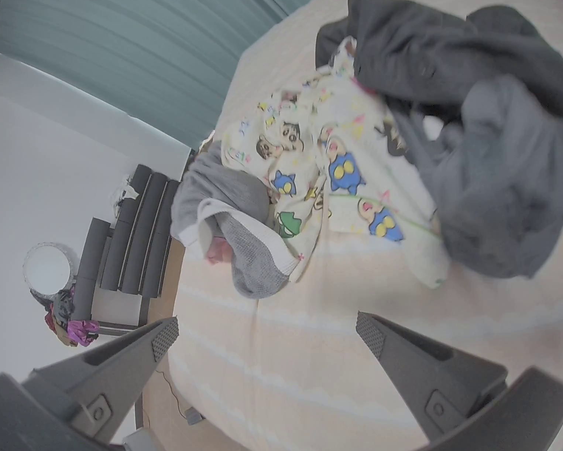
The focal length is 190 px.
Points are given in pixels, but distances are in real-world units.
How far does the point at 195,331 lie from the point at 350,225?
0.321 metres

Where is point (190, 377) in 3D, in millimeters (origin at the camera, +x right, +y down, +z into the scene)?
(-159, 279, 266)

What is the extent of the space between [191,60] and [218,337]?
177.5 cm

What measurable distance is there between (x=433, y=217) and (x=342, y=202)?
0.084 meters

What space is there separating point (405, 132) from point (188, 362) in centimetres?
45.9

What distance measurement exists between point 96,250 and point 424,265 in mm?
1863

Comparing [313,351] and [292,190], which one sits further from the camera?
[292,190]

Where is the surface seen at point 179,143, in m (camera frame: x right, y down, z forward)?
(-1.140, -0.924, 1.862)

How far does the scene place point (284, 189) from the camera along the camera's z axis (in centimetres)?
24.2

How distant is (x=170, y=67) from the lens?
3.610ft

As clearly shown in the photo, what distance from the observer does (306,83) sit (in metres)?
0.221

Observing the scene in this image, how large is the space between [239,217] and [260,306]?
0.117 m

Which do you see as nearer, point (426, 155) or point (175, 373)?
point (426, 155)

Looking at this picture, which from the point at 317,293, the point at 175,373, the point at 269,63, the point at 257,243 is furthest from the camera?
the point at 269,63

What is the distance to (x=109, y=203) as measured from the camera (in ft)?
4.770

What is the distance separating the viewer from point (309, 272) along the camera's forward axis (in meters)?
0.209

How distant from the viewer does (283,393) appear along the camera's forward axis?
0.169 metres

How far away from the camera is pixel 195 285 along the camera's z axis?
0.358 meters

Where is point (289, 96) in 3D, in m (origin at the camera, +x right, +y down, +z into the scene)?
(0.015, -0.180, 0.237)

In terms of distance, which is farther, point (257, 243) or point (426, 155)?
point (257, 243)

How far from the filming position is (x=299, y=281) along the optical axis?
213 mm

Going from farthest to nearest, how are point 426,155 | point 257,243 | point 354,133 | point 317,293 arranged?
1. point 257,243
2. point 317,293
3. point 354,133
4. point 426,155

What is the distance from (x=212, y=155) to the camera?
283 mm
